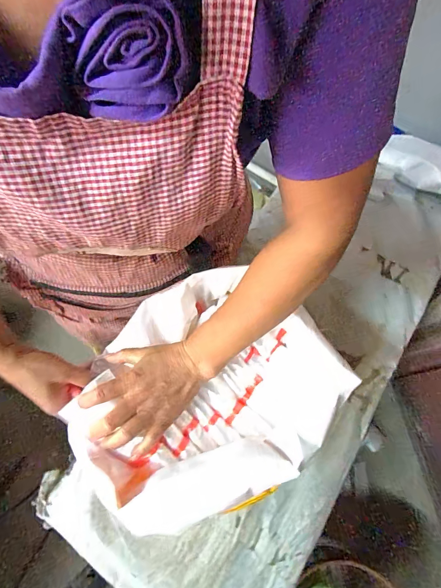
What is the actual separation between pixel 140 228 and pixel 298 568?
0.562 metres

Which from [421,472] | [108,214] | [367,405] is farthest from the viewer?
[421,472]

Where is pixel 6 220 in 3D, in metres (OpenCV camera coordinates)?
(-0.143, -0.049, 0.223)

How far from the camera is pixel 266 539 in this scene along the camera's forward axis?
20.44 inches

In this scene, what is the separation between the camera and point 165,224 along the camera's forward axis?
0.819 ft

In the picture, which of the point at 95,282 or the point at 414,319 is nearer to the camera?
the point at 95,282

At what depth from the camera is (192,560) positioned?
506 mm

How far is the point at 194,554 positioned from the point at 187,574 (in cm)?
2.5

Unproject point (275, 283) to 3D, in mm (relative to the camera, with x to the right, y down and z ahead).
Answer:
(53, -10, 322)

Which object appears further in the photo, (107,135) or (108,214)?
(108,214)

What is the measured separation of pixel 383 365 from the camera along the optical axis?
606 mm

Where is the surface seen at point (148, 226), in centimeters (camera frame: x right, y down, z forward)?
(-5.3, -5.0, 24.6)

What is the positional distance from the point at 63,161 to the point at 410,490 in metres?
1.277

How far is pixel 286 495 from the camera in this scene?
53.9cm

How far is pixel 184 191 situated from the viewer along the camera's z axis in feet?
0.758

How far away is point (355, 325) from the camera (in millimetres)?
644

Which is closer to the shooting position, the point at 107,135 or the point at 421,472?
the point at 107,135

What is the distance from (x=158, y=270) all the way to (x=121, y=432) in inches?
7.07

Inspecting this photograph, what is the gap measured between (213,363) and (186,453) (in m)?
0.114

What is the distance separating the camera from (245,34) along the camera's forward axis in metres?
0.161

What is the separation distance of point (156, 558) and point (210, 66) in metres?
0.624

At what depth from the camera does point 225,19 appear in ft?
0.521

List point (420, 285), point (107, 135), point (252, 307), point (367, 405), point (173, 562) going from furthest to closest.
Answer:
point (420, 285) → point (367, 405) → point (173, 562) → point (252, 307) → point (107, 135)
